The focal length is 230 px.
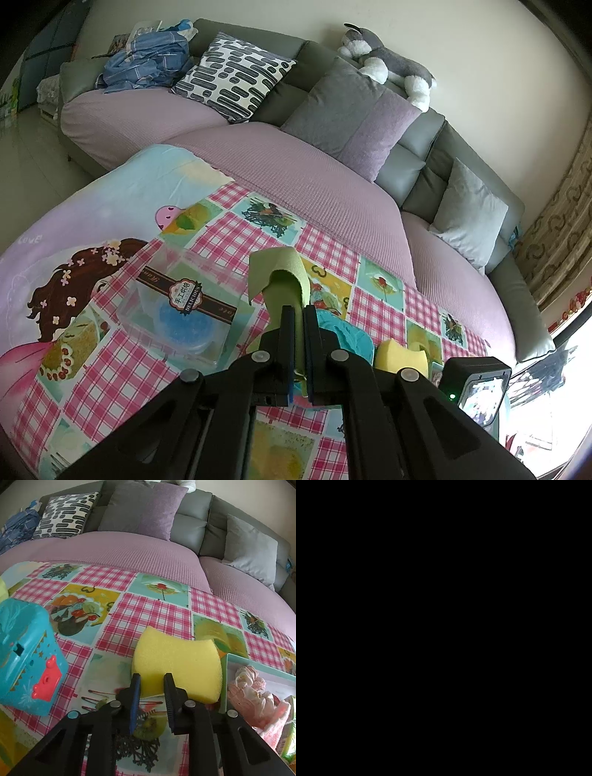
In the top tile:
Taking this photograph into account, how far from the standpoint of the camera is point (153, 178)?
0.33 metres

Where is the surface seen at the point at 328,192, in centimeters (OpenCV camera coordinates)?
(8.8, -16.4, 58.4)

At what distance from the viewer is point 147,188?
12.00 inches

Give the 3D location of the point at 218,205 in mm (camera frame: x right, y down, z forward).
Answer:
(-127, -83, 361)

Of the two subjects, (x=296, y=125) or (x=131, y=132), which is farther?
(x=296, y=125)

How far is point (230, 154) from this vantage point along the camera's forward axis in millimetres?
512

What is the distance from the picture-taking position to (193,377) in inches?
2.52

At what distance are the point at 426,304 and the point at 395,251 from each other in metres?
0.17

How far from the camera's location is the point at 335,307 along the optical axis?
0.33 m

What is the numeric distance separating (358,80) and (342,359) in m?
0.91

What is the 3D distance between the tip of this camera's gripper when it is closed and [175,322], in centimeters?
10.5

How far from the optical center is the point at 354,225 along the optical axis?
0.53 meters

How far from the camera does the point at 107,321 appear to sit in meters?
0.17

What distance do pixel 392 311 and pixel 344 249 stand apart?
5.88 inches

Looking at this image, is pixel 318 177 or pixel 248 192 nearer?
pixel 248 192

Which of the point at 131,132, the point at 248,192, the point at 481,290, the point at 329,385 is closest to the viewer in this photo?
the point at 329,385

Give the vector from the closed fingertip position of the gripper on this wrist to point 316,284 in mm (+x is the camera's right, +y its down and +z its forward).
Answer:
(32, 11, 211)

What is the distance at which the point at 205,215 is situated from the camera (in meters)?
0.33

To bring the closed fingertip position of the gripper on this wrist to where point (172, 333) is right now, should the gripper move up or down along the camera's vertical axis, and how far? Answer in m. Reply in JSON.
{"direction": "down", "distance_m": 0.031}

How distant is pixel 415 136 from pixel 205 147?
91.3cm

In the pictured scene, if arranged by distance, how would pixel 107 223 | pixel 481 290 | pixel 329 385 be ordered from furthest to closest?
1. pixel 481 290
2. pixel 107 223
3. pixel 329 385

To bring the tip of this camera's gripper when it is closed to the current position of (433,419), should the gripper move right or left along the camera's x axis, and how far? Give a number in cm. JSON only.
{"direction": "right", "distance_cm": 4.5}

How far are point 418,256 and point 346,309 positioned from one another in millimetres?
460

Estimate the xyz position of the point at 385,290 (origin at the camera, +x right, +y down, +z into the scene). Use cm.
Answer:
(17.1, 6.9, 40.5)

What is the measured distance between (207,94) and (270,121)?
29.7 cm

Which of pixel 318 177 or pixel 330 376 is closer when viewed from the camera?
pixel 330 376

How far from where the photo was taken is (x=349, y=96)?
2.175 feet
